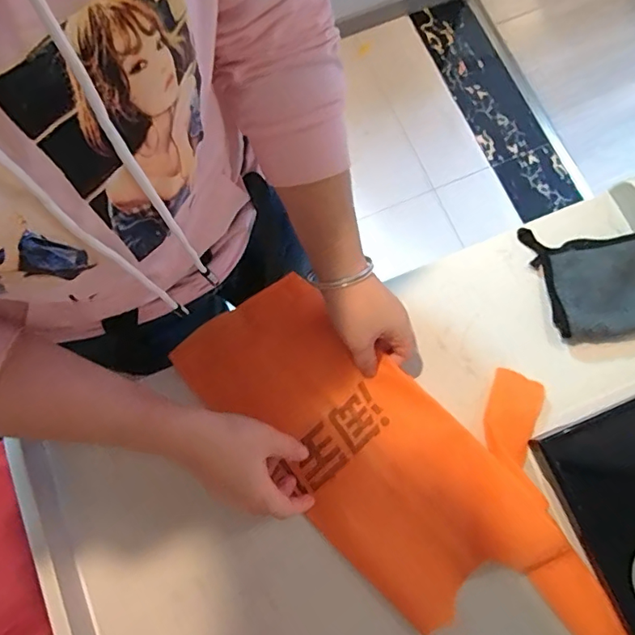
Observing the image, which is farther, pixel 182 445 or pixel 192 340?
pixel 192 340

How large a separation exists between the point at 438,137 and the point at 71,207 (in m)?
1.520

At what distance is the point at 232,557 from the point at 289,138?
0.400m

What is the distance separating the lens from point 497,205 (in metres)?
1.520

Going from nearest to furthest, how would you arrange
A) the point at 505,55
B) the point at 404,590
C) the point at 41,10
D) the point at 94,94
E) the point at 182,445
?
the point at 41,10, the point at 94,94, the point at 182,445, the point at 404,590, the point at 505,55

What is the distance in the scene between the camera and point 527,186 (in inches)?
62.33

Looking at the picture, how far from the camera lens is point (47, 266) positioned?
0.868 feet

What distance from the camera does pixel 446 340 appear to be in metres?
0.543

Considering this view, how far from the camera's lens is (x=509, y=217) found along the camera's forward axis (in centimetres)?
151.3

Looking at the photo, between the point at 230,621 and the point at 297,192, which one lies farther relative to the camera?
the point at 230,621

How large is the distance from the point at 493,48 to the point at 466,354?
161.3 cm

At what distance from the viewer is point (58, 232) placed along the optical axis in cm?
24.6

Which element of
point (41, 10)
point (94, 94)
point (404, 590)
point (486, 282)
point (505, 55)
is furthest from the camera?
point (505, 55)

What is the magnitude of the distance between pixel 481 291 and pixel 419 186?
40.86 inches

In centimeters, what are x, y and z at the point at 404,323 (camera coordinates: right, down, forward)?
(8.2, 0.6, 46.7)

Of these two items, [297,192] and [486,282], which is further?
[486,282]

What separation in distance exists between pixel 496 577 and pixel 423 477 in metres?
0.126

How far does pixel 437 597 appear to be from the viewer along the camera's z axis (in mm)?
480

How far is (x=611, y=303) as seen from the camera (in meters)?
0.530

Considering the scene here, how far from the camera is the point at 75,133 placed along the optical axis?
22.8cm

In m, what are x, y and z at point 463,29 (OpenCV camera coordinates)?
(0.510, -1.003, 1.759)

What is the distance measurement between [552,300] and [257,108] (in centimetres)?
37.0

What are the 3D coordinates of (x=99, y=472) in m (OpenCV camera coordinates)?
(-0.222, 0.157, 0.502)
